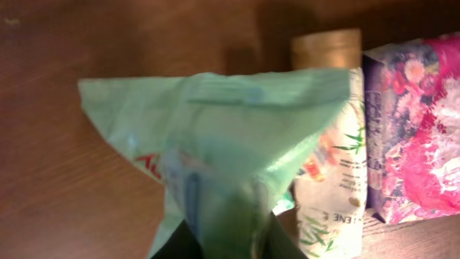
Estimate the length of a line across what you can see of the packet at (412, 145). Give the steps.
Actual size: about 13.4 cm
Endpoints: (412, 42), (412, 220)
Size in the image = 220 - 42 = 178 px
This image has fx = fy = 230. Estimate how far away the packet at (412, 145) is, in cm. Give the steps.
Distance from the camera = focal length * actual size / size in the image = 230 * 13.4 / 178 = 17.3 cm
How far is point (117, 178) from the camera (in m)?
0.21
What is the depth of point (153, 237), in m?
0.23
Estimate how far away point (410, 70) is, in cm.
15.8
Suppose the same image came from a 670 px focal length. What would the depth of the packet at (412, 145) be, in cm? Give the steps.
Distance from the camera = focal length * actual size / size in the image = 670 * 13.4 / 178 = 50.4 cm
